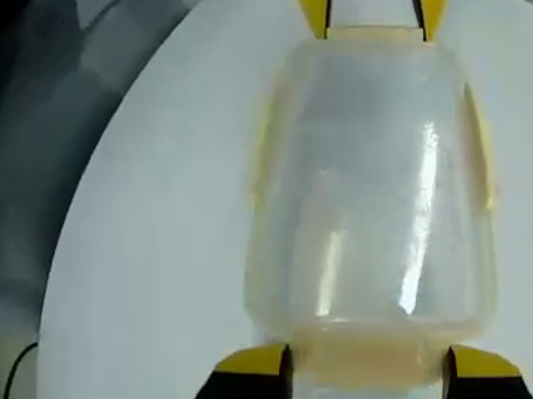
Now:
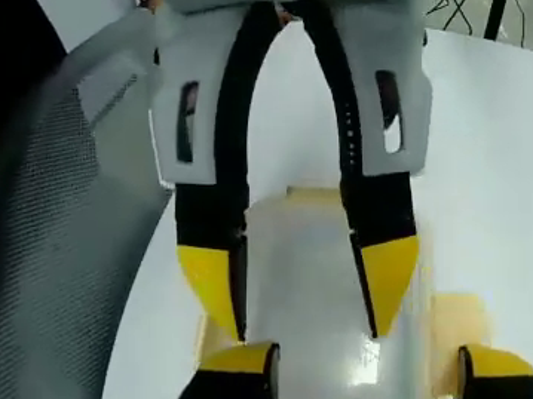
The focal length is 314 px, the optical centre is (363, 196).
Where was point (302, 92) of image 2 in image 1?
[258, 1]
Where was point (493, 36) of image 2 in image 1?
out of view
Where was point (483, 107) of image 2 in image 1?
hidden
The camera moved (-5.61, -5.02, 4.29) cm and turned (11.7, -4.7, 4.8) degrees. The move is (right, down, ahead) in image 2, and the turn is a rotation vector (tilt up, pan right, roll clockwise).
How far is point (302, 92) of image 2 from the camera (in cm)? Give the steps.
Match in image 1: (258, 1)
Lens distortion: too large to triangulate
Estimated depth ~ 36.5 cm
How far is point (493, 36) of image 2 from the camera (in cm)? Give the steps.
Match in image 1: out of view, so can't triangulate
Estimated depth ~ 70.1 cm
